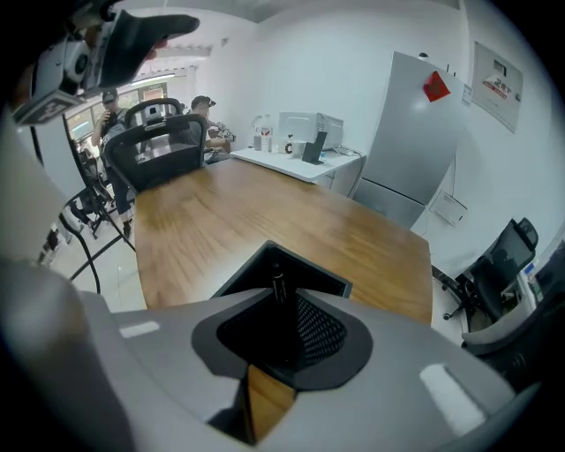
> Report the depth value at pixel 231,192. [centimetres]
41.6
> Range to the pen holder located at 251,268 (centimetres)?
11.4
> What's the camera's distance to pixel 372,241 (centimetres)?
29.4
